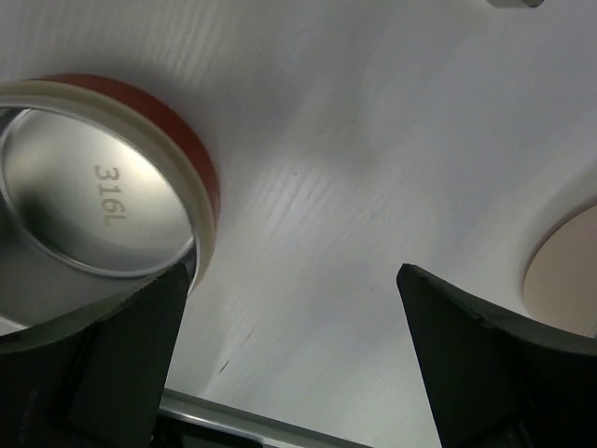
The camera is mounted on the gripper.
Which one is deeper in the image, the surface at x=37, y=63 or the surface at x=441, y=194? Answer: the surface at x=441, y=194
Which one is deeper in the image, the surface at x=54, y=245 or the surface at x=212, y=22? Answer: the surface at x=54, y=245
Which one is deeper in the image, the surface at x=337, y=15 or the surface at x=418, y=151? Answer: the surface at x=418, y=151
